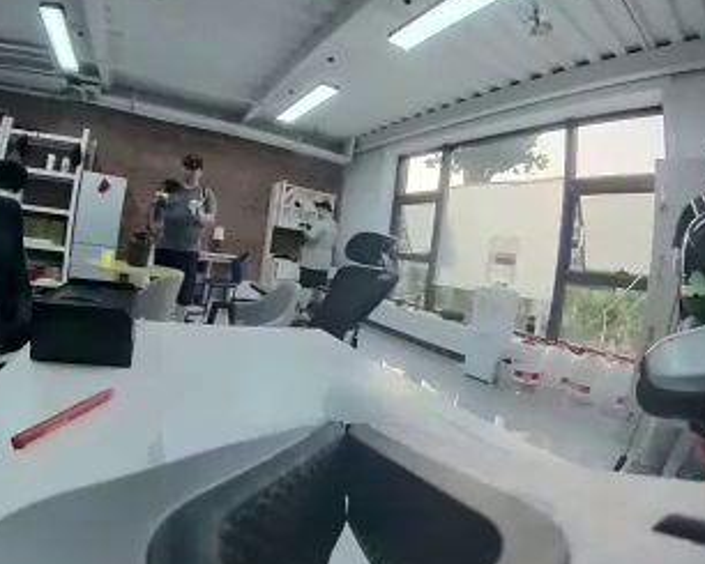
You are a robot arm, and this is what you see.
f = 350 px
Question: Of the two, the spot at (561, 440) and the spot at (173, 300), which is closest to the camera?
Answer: The nearer one is the spot at (173, 300).

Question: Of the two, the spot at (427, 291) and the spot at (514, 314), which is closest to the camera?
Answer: The nearer one is the spot at (514, 314).

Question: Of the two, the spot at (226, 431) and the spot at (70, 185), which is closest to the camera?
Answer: The nearer one is the spot at (226, 431).

